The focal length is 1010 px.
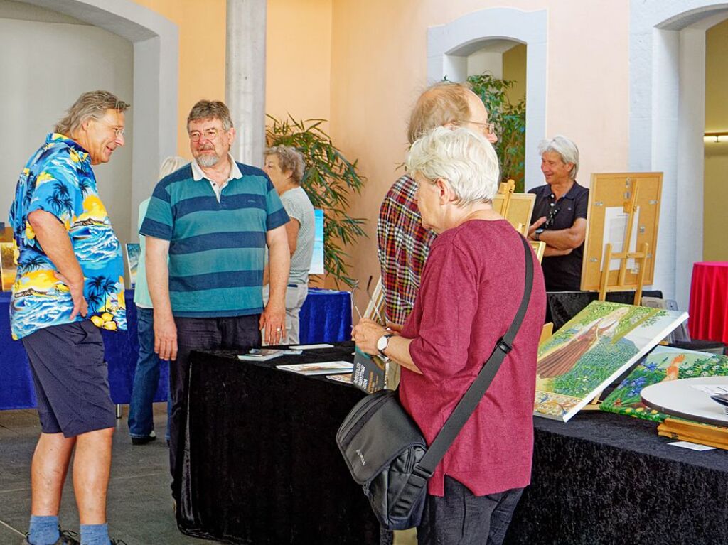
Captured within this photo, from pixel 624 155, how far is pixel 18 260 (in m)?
4.49

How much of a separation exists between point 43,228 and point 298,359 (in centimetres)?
101

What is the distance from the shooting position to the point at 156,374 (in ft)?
17.8

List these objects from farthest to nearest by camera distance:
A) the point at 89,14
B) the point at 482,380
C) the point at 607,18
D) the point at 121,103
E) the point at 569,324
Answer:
the point at 89,14 → the point at 607,18 → the point at 121,103 → the point at 569,324 → the point at 482,380

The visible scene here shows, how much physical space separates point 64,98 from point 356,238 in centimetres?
286

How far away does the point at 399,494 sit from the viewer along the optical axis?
207cm

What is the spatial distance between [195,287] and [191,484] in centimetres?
76

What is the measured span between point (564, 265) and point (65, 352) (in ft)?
9.78

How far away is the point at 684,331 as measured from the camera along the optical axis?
4.36m

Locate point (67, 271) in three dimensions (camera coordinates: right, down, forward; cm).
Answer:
(-97, 0, 330)

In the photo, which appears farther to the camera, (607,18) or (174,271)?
(607,18)

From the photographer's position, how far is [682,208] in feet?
22.0

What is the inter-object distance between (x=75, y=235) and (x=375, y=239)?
5.89m

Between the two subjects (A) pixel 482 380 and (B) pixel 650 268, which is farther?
(B) pixel 650 268

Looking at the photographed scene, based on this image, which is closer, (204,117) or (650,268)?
(204,117)

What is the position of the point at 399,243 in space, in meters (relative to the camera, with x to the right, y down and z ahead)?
(0.09, -0.08, 2.72)

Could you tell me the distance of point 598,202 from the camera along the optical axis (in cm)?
492

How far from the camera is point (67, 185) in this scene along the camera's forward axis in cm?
335

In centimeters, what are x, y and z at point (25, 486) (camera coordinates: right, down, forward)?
(-154, 97, 459)

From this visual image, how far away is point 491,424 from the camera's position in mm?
2061

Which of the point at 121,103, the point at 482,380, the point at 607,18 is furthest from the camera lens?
the point at 607,18

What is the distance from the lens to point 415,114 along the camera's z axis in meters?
2.69

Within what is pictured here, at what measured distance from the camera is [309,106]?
960 centimetres
